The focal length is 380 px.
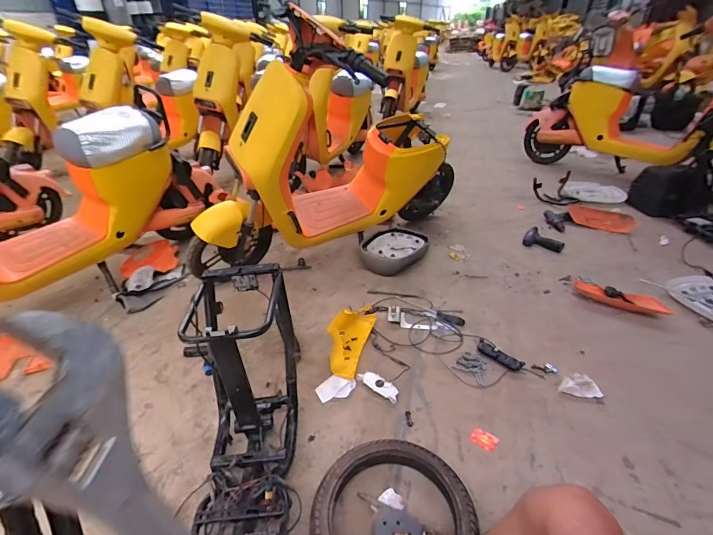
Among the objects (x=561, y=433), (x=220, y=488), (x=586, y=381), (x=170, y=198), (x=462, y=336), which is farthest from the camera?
(x=170, y=198)

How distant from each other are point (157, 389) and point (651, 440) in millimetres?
1480

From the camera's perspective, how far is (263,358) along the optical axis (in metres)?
1.324

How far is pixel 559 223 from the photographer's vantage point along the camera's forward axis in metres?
2.287

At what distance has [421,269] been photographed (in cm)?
181.0

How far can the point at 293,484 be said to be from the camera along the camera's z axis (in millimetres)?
941

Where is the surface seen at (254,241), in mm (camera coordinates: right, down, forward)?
(-423, -109, 1562)

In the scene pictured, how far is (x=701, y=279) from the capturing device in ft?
6.218

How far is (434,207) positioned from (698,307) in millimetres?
1283

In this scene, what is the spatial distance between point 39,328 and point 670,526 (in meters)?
1.259

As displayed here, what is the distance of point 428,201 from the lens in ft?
6.810

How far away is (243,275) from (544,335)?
3.687 ft

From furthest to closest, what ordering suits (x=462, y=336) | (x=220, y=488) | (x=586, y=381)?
(x=462, y=336)
(x=586, y=381)
(x=220, y=488)

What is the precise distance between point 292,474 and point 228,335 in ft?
1.395

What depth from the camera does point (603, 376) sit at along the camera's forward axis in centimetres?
125.8

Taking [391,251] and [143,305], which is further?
[391,251]

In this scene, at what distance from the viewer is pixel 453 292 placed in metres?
1.673

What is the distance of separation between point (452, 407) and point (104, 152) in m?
1.513

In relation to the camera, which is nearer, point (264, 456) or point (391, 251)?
point (264, 456)

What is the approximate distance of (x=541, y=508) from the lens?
0.482 meters

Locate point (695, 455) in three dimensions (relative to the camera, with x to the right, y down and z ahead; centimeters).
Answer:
(92.1, 51.0, 102.4)

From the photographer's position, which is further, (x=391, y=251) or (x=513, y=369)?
(x=391, y=251)

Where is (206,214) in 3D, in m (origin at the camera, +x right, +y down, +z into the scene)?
(-0.569, -0.201, 1.432)
